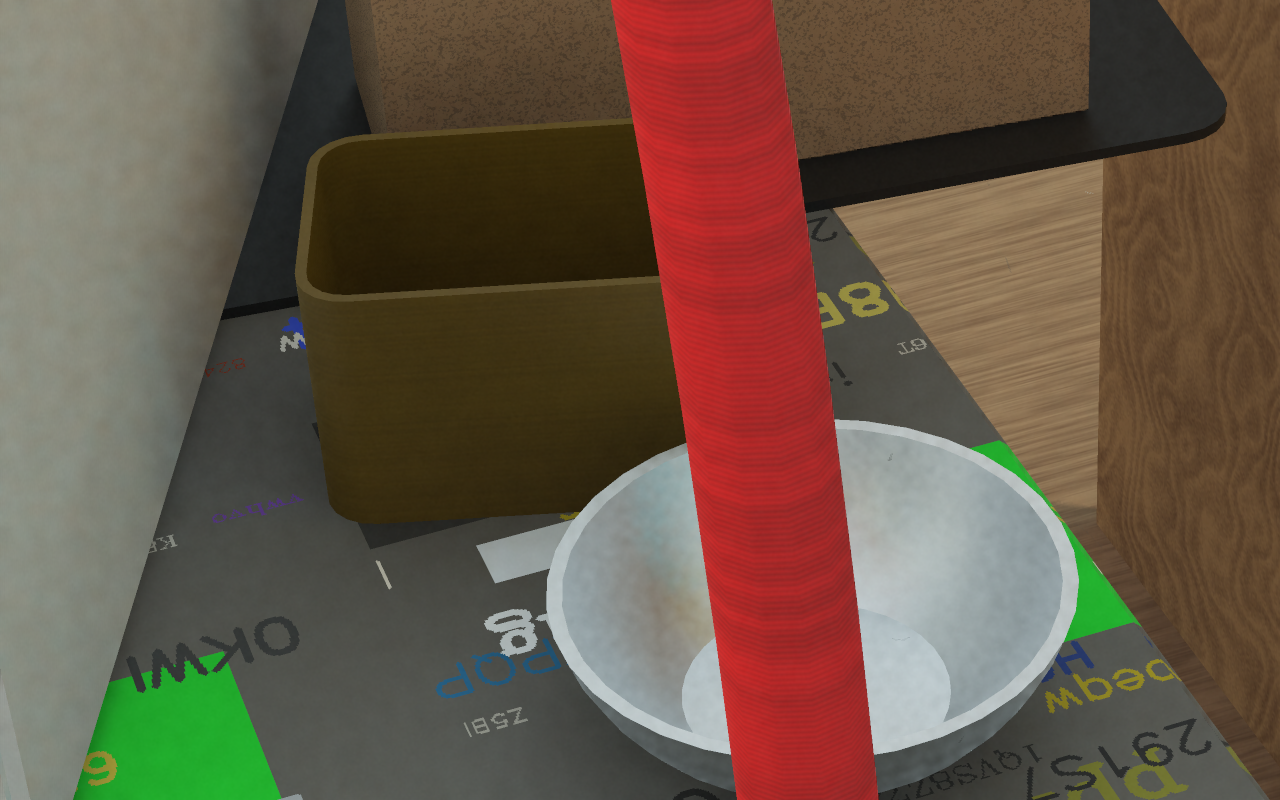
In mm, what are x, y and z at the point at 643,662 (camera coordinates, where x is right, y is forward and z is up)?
(1, 675, -51)

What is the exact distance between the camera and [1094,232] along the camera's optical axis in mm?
1853

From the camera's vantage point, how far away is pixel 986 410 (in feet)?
5.690

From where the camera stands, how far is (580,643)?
2.155 feet

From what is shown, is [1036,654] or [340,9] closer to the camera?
[1036,654]

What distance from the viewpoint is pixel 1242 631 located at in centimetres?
151.7

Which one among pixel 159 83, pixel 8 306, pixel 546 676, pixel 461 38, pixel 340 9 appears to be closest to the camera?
pixel 8 306

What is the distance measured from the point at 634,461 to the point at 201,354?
0.362 ft

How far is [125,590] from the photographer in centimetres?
70.4

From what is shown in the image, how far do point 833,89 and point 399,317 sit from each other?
16.1cm

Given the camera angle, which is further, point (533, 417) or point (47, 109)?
point (533, 417)

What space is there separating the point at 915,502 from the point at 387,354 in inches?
4.36

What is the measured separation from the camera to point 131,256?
2.326 ft

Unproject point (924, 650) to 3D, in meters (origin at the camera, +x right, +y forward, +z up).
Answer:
(0.056, 0.681, -0.049)

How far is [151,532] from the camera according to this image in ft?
2.379

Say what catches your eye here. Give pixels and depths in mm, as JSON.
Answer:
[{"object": "bin", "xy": [487, 356], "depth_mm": 705}]

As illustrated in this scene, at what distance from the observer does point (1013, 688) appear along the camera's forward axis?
24.74 inches

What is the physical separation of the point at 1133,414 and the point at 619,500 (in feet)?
3.029
